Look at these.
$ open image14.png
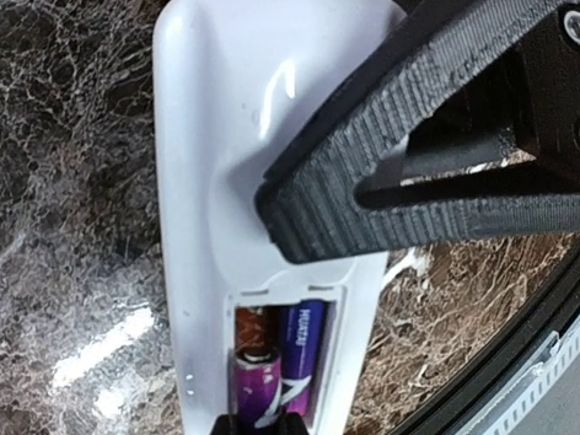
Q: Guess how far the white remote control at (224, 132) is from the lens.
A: ~3 inches
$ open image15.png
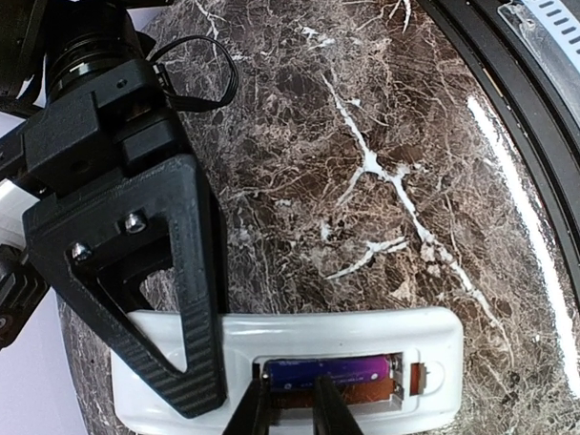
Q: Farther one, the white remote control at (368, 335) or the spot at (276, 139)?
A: The spot at (276, 139)
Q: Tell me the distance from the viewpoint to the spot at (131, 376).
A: ~4 inches
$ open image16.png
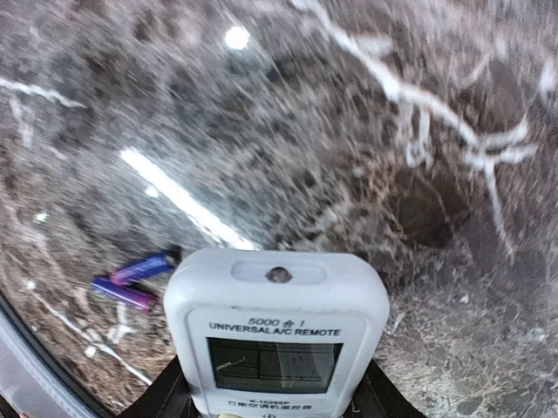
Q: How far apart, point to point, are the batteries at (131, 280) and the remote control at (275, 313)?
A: ~5 inches
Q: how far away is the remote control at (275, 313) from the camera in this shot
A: ~2 inches
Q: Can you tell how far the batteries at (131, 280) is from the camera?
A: ~6 inches
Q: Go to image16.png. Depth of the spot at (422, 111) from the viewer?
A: ~4 inches
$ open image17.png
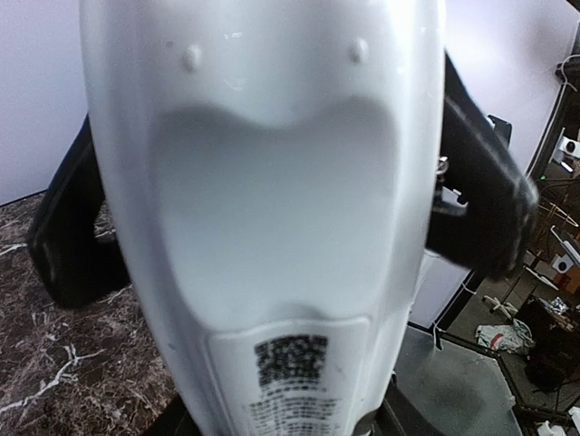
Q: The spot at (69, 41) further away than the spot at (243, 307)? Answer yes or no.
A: Yes
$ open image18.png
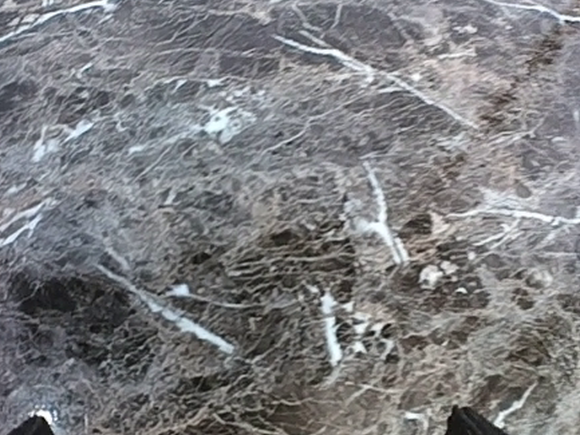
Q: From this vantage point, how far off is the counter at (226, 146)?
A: ~11 inches
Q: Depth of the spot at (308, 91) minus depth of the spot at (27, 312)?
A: ~4 inches
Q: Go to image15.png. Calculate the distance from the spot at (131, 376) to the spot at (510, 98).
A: ~12 inches
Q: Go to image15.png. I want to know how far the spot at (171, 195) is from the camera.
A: ~4 inches
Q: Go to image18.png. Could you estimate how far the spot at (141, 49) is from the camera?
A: ~12 inches
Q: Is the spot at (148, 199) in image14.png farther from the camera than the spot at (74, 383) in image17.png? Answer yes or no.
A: No
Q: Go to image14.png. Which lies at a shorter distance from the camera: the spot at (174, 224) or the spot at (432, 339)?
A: The spot at (174, 224)
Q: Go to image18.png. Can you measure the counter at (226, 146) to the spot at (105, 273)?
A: ~4 inches
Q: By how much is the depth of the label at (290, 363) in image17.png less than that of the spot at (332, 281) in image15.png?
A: 8 inches
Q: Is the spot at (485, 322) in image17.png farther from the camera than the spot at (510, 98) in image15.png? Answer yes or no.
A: Yes
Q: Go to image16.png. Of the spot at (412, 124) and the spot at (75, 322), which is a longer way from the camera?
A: The spot at (75, 322)
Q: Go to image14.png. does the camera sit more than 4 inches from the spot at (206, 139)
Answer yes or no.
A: No
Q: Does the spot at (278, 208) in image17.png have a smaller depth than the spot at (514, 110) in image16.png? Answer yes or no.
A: Yes
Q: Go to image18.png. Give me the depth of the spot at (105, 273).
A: ~9 inches
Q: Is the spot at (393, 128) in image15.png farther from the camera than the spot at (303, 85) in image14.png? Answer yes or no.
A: Yes
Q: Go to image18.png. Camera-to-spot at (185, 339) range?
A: ~9 inches
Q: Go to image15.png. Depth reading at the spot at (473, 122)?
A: ~9 inches
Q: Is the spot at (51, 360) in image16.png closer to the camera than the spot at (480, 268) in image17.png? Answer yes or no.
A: No
